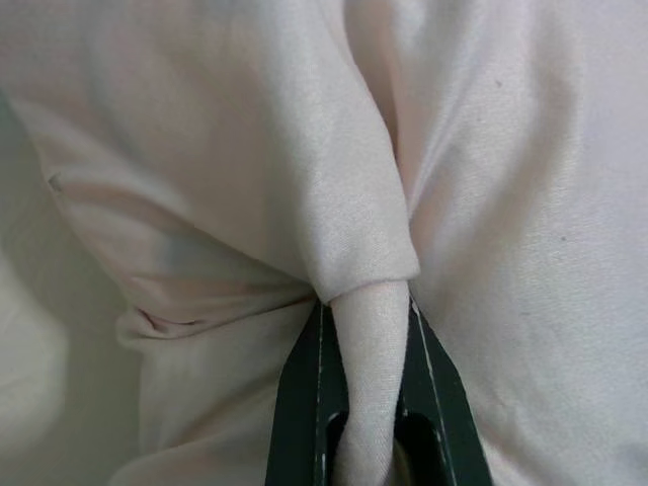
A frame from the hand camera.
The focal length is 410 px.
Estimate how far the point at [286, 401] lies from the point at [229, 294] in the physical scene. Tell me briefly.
Approximately 4.4cm.

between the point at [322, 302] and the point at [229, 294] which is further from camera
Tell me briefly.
The point at [229, 294] is the more distant one.

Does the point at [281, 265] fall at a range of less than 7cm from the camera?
No

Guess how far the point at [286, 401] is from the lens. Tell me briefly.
6.7cm, roughly.

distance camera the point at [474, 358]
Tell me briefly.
8.5cm.

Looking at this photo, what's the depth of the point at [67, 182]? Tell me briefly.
About 10.1cm.

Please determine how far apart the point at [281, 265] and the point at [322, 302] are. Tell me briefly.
My estimate is 1.6cm.

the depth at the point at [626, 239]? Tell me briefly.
Estimated at 9.0cm.

